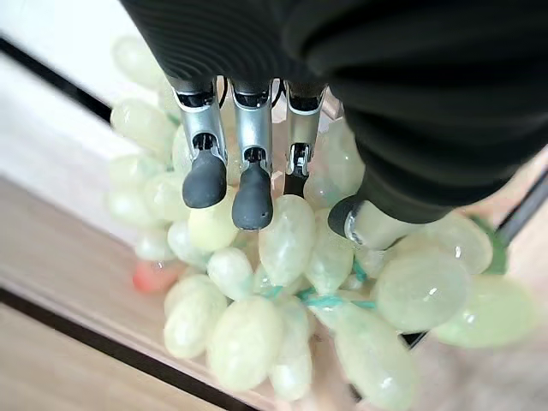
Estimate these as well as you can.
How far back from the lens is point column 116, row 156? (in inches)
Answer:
Approximately 5.6 in
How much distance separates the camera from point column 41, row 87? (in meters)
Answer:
Approximately 0.127 m
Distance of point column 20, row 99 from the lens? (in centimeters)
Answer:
Approximately 12.6 cm
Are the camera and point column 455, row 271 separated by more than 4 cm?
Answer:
Yes
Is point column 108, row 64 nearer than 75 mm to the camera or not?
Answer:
No
